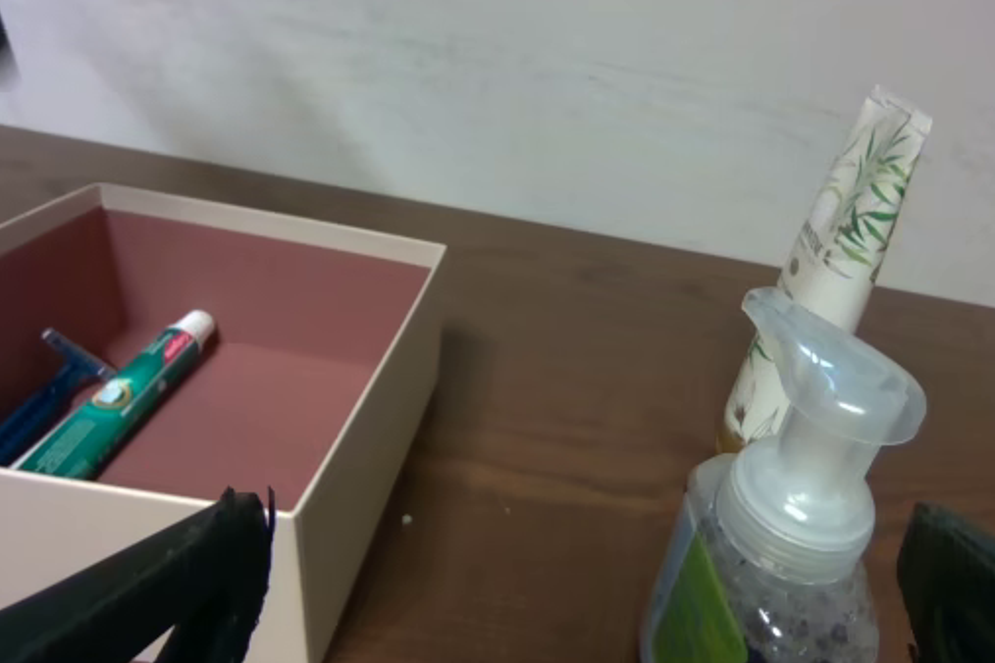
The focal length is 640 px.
How far apart are the jaw tips and the green toothpaste tube at (71, 454)?
29 cm

How far apart are the jaw tips and the blue razor at (46, 407)?
33 cm

